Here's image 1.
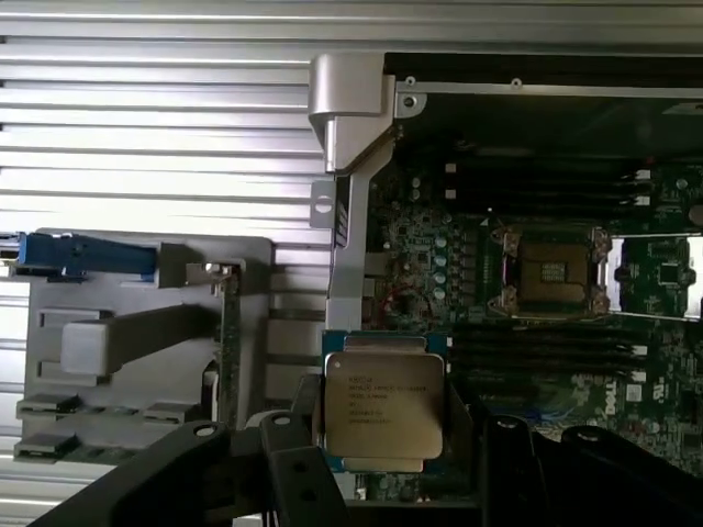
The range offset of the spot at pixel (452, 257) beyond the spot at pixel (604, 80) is 0.152 m.
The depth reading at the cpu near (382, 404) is 0.136 m.
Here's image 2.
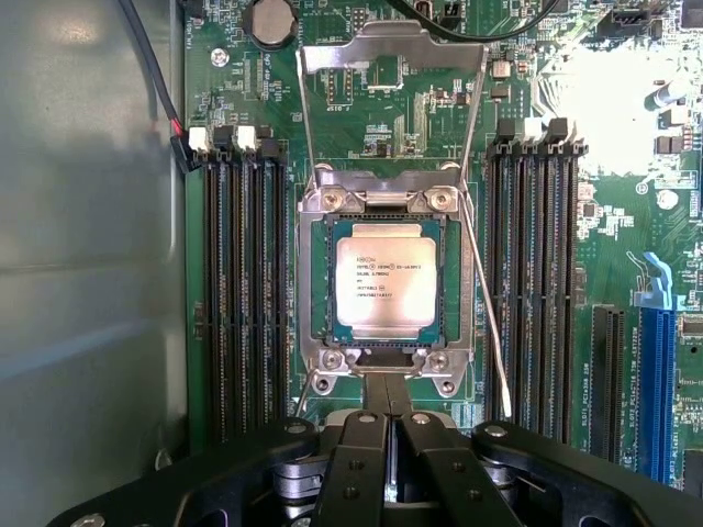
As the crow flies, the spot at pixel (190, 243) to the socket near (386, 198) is 0.090 m.
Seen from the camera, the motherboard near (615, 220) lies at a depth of 0.185 m.
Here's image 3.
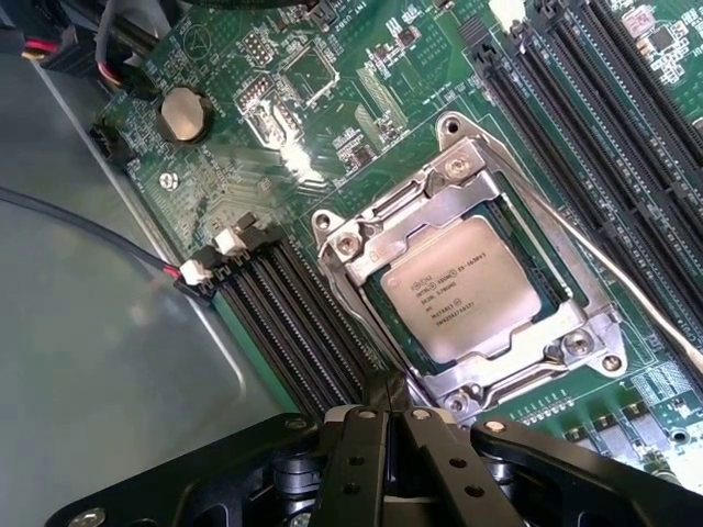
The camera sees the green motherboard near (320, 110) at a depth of 0.155 m.
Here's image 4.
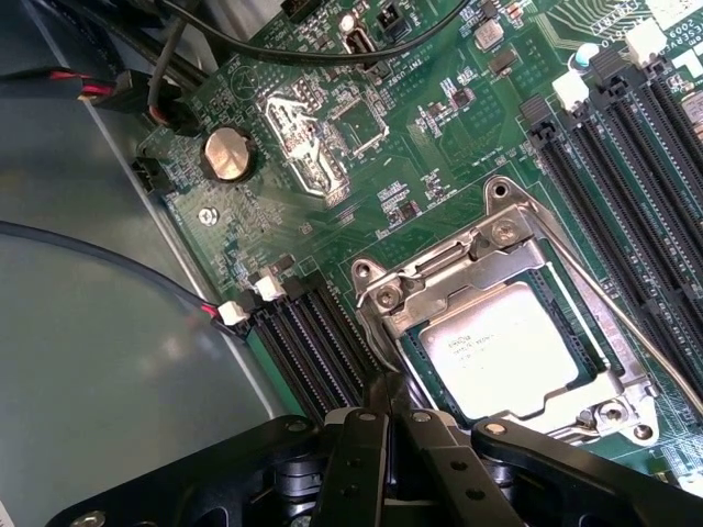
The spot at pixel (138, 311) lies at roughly 0.153 m from the camera.
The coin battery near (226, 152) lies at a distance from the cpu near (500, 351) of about 0.125 m.
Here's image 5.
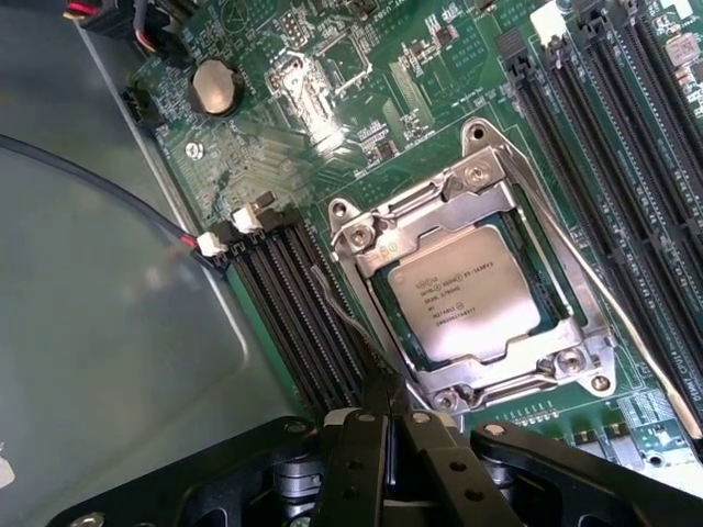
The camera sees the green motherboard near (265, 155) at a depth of 0.172 m.
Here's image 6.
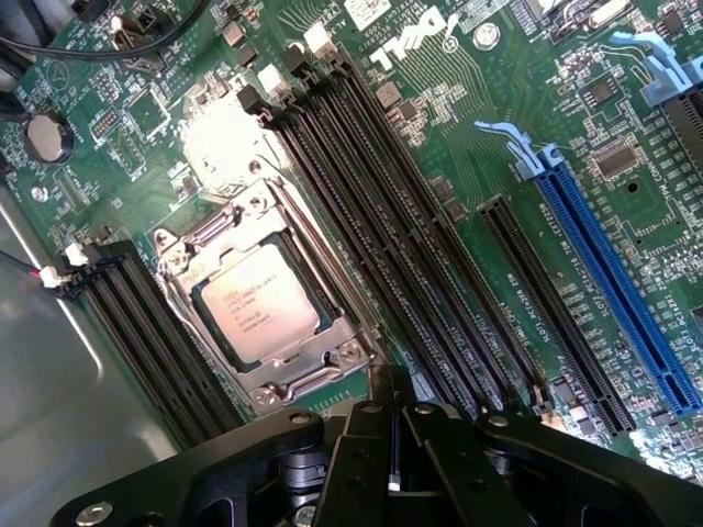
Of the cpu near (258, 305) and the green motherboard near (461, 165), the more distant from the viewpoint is the cpu.
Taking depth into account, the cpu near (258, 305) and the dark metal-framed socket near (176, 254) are 0.043 m apart.
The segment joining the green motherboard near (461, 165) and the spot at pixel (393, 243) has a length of 0.036 m.
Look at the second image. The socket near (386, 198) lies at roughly 0.185 m from the camera.
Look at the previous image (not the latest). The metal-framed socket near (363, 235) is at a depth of 0.159 m.
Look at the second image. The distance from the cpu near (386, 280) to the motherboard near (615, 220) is 0.103 m.
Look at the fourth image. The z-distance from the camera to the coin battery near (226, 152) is 0.167 m.
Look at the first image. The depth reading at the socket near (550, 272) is 0.345 m.
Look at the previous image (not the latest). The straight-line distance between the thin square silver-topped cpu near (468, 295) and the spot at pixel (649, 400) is 0.068 m.
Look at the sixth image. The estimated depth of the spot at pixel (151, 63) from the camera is 0.162 m.
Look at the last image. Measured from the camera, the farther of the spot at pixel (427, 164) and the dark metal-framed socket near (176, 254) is the dark metal-framed socket near (176, 254).
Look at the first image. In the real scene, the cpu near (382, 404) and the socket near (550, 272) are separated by 0.260 m, point to point.
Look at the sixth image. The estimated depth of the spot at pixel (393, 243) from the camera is 0.156 m.
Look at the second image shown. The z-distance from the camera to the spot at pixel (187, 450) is 0.201 m.
